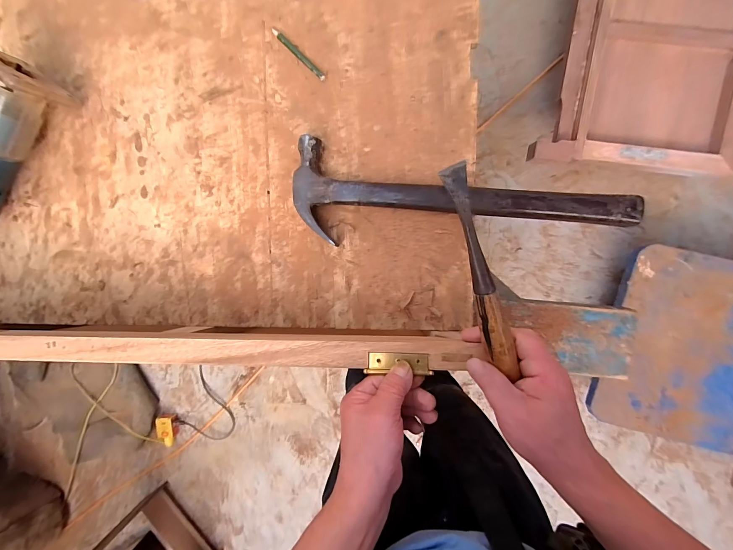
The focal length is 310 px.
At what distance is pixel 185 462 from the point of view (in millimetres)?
1252

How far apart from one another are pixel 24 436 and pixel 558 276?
216.2 centimetres

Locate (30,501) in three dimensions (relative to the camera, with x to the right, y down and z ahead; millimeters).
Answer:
(-1297, 873, 1200)

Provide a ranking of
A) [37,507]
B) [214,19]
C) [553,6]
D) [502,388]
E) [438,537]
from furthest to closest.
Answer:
1. [37,507]
2. [553,6]
3. [214,19]
4. [438,537]
5. [502,388]

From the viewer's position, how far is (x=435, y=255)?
400 millimetres

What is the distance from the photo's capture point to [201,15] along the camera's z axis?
0.409 m

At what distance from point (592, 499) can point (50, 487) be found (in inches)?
74.94

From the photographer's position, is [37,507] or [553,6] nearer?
[553,6]

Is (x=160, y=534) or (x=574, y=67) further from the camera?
(x=160, y=534)

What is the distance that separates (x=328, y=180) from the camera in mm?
388

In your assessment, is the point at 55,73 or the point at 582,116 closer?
the point at 55,73

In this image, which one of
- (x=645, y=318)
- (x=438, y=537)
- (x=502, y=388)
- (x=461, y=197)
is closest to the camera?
(x=461, y=197)

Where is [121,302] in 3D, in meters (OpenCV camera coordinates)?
(-0.353, 0.040, 0.450)

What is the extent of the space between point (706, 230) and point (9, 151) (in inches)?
70.12

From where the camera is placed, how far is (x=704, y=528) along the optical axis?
110.7 cm

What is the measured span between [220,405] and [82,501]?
722mm

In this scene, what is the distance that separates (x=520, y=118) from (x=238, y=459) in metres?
1.660

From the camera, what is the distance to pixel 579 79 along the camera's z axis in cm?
83.5

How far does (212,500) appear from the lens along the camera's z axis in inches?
49.54

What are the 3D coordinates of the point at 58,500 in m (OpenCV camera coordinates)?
(-1.235, 0.905, 1.251)

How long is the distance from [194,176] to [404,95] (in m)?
0.301

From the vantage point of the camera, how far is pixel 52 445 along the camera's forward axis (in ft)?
4.080

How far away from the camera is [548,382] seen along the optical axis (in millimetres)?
254
